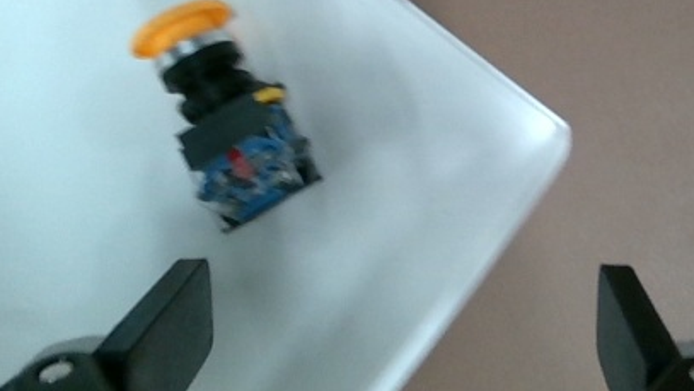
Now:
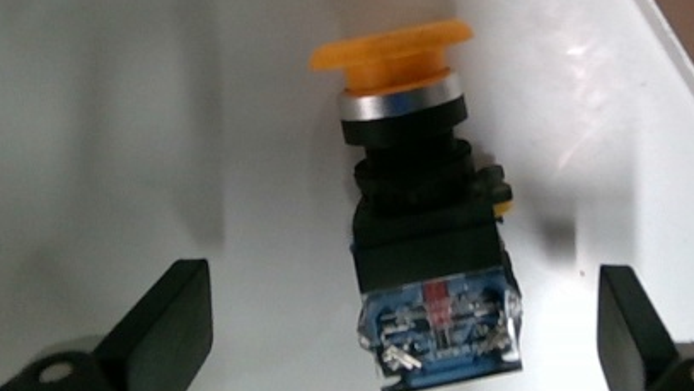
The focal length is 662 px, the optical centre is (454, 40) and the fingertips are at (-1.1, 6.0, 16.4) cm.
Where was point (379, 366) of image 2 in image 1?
[216, 216]
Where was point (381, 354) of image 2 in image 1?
[215, 208]
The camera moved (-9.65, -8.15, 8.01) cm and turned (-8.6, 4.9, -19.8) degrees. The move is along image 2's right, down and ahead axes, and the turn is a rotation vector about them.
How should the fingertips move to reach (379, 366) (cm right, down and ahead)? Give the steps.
Match in image 1: (216, 216)
Lens distortion: small
With the camera's turn undone = (216, 216) rotated by (8.6, -4.9, 19.8) degrees = (126, 18)
Shift in y = 18 - 366 = -348 px
Pixels from centre = 18 - 40 = -22 px
Depth = (focal length · move down - pixels from centre · move ahead) / shift = (662 · (-8.15) - (-22) · 8.01) / (-348) = (-5395.3 - (-176.22)) / (-348) = -5219.08 / (-348) = 15.0 cm
Right of the camera = (x - centre x) · depth / focal length = (379 - 454) · 15.0 / 662 = -1.7 cm
Down from the camera = (y - centre y) · depth / focal length = (366 - 40) · 15.0 / 662 = 7.4 cm
From the fingertips = (right, down, depth) - fingertips = (-1.7, 7.4, 15.0) - (-1.1, 6.0, 16.4) = (-0.6, 1.4, -1.4) cm
If I closed now, would that point be between the fingertips? maybe
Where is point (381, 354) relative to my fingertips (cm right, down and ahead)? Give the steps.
Match in image 1: (215, 208)
Lens distortion: small
With the camera's turn undone = (215, 208) rotated by (8.6, -4.9, 19.8) degrees = (127, 10)
Shift in y = 10 - 354 = -344 px
Pixels from centre = 10 - 40 = -30 px
Depth = (focal length · move down - pixels from centre · move ahead) / shift = (662 · (-8.15) - (-30) · 8.01) / (-344) = (-5395.3 - (-240.3)) / (-344) = -5155 / (-344) = 15.0 cm
Right of the camera = (x - centre x) · depth / focal length = (381 - 454) · 15.0 / 662 = -1.7 cm
Down from the camera = (y - centre y) · depth / focal length = (354 - 40) · 15.0 / 662 = 7.1 cm
From the fingertips = (right, down, depth) - fingertips = (-1.7, 7.1, 15.0) - (-1.1, 6.0, 16.4) = (-0.6, 1.1, -1.4) cm
If I closed now, would that point be between the fingertips? maybe
